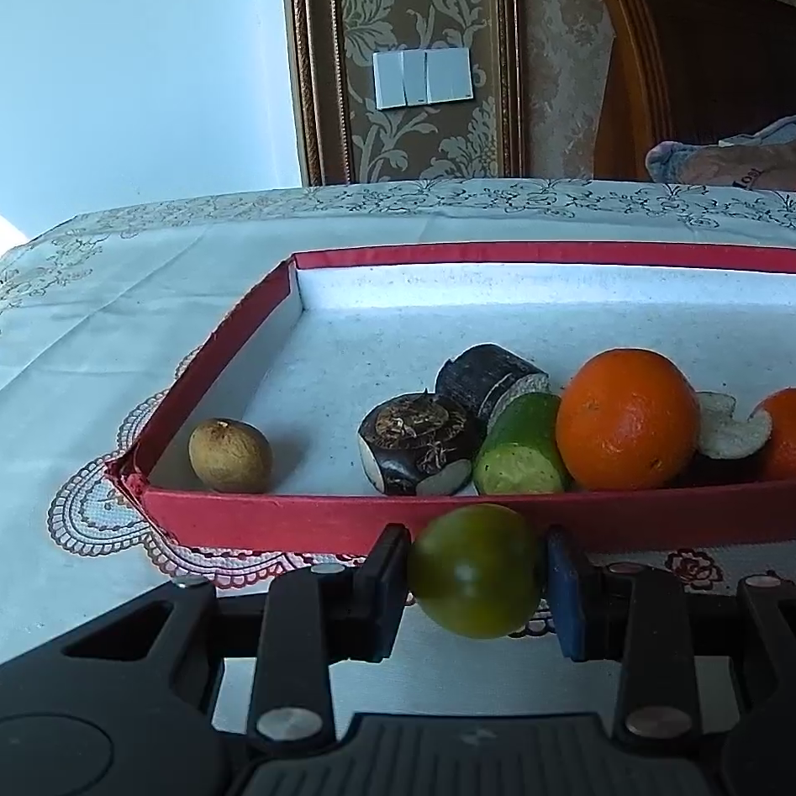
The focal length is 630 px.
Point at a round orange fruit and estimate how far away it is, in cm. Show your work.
Location: (629, 407)
Edge pixels: (556, 419), (698, 419)
Apparent size = 698 − 556 = 142 px
True size ≈ 4.0 cm
Depth = focal length × true size ÷ apparent size = 630 × 4.0 ÷ 142 = 17.7 cm
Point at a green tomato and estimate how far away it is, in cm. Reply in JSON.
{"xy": [475, 562], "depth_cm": 13.6}
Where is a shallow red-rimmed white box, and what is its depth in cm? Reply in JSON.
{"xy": [340, 331], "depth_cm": 32.5}
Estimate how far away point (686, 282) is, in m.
0.334
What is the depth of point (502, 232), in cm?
45.6
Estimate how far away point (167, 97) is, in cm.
73.8
